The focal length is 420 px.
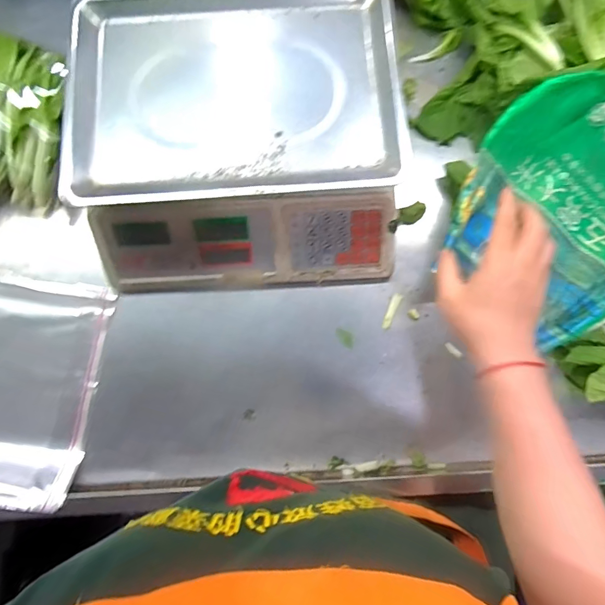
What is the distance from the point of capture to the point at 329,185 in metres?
0.419

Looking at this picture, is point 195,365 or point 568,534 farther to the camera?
point 195,365

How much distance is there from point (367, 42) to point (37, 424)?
54.6cm

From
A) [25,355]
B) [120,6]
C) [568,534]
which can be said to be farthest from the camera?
[25,355]

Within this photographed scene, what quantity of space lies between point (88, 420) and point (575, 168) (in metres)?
0.609

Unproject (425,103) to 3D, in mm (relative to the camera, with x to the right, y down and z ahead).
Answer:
(162, -261, 533)

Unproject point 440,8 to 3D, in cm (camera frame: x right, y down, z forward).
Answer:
(18.0, -37.9, 52.1)

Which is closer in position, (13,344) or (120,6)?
(120,6)

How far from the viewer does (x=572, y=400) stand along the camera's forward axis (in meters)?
0.454

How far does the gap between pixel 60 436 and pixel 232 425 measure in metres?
0.191

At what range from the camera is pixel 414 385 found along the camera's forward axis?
1.543 ft

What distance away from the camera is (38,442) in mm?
471

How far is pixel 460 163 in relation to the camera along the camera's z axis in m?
0.496

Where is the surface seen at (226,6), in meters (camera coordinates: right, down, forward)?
(-0.081, -0.323, 0.450)

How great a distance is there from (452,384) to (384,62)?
35.3 centimetres

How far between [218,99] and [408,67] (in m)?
0.268

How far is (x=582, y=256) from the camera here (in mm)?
446

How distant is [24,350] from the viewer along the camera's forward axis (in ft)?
1.601

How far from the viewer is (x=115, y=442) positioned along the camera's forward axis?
1.513ft

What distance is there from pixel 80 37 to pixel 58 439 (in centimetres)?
43.1

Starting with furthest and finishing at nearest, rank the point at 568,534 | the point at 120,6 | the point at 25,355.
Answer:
the point at 25,355, the point at 120,6, the point at 568,534

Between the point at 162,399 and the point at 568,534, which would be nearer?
the point at 568,534

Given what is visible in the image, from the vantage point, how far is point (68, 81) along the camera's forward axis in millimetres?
431
